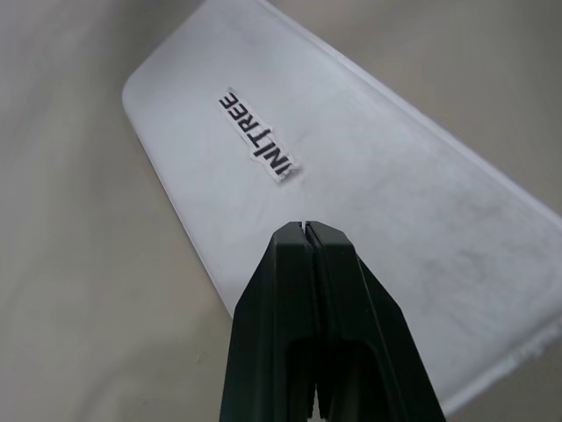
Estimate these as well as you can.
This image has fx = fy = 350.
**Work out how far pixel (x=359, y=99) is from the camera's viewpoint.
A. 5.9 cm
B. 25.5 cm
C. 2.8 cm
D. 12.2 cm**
D

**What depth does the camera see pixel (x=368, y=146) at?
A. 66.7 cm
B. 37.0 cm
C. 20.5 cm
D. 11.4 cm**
D

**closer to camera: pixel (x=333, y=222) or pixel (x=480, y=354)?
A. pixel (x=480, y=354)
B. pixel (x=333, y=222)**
A

